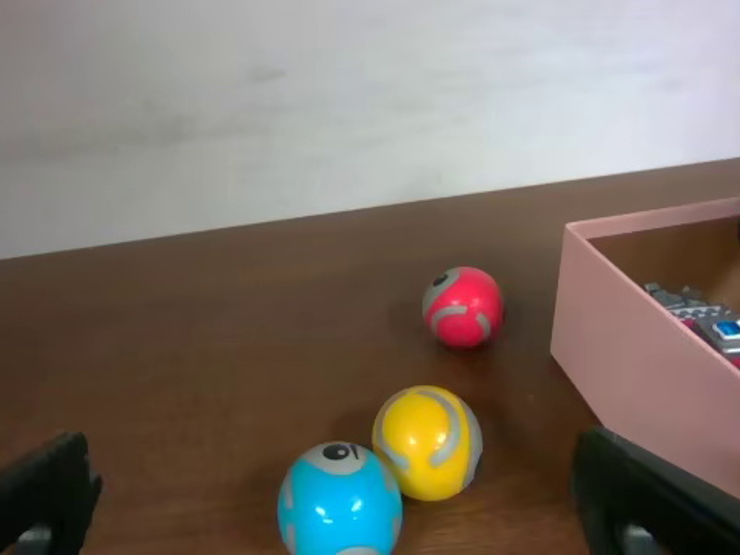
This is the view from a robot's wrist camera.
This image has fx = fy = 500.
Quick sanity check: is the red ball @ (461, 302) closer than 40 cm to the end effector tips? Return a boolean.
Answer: true
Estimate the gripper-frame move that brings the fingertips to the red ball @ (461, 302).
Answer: 8.6 cm right / 9.7 cm down / 23.6 cm forward
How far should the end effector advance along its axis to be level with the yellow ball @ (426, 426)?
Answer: 12.1 cm
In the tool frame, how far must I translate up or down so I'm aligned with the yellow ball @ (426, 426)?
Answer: 10.4 cm down
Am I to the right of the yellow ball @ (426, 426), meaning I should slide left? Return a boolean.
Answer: false
